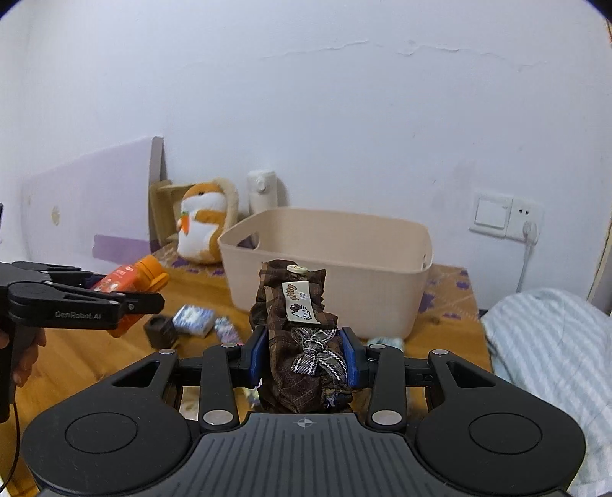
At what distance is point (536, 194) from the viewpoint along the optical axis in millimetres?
431

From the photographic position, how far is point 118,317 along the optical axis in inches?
6.48

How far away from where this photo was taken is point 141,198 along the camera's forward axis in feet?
2.267

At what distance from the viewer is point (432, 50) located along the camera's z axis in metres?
0.390

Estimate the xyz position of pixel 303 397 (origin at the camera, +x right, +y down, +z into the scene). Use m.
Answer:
(-0.001, 0.051, 0.104)

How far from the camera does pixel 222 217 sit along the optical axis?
541 mm

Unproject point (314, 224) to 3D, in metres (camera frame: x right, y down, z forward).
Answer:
(0.016, -0.081, 0.526)

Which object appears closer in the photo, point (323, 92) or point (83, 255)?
point (323, 92)

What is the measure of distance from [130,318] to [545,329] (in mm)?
535

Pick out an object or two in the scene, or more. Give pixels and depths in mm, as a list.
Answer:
- blue-and-white patterned packet [193,319]: 392 mm
- dark square block [161,331]: 331 mm
- brown plaid scrunchie [302,325]: 129 mm

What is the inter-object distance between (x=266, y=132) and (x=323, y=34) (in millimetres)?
259

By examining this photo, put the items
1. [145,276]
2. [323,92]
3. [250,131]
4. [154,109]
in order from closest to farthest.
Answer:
[145,276] < [323,92] < [250,131] < [154,109]

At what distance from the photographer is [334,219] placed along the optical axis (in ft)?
1.676

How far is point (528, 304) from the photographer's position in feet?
1.308

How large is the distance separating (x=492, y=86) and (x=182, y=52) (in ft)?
2.440

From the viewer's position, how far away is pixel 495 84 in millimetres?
372

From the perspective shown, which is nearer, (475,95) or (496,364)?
(496,364)

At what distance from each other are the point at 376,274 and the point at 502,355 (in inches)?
9.84
